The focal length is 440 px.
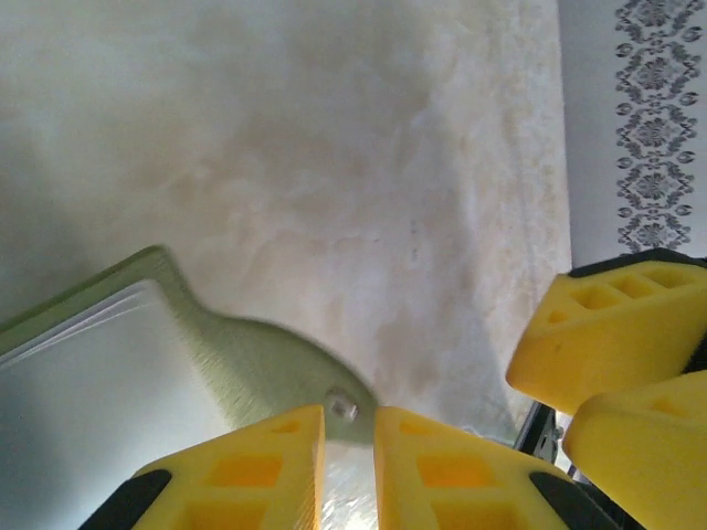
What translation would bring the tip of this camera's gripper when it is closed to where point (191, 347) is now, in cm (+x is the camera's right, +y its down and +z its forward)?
(-3.7, -1.6, 0.9)

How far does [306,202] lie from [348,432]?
0.262 feet

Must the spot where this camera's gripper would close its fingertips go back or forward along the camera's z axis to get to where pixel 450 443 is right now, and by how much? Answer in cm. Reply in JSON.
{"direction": "back", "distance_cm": 2.1}

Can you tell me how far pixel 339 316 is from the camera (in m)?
0.176

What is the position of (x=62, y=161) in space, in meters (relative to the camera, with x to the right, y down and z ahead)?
(-0.064, -0.024, 0.097)

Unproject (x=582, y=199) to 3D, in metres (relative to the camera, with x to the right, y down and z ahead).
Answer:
(0.293, -0.086, 0.534)

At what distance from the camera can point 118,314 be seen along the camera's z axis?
0.312ft

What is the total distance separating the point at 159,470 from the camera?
0.210 feet

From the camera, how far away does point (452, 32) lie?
241 mm

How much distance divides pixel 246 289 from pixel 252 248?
1.3 centimetres

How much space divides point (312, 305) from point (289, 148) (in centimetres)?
5.7

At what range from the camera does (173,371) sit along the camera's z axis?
4.12 inches

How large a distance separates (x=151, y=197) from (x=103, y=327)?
37 mm

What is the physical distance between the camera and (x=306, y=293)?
0.526 ft

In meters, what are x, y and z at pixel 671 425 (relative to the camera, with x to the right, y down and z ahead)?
(0.058, 0.028, 0.077)

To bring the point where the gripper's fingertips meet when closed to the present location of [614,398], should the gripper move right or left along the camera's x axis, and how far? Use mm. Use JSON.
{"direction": "right", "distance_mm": 53}

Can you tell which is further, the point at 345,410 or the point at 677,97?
the point at 677,97

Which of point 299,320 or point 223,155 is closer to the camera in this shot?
point 223,155

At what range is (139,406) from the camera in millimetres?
104

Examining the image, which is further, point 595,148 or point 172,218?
point 595,148

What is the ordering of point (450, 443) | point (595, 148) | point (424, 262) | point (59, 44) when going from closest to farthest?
point (450, 443) → point (59, 44) → point (424, 262) → point (595, 148)

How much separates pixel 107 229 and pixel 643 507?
12.9 centimetres

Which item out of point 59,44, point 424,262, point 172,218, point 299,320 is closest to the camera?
point 59,44

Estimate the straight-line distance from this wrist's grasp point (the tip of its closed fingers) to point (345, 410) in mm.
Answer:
28

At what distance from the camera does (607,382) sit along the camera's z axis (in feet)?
0.383

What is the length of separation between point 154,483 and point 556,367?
97 mm

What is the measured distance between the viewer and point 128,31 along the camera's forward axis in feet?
0.350
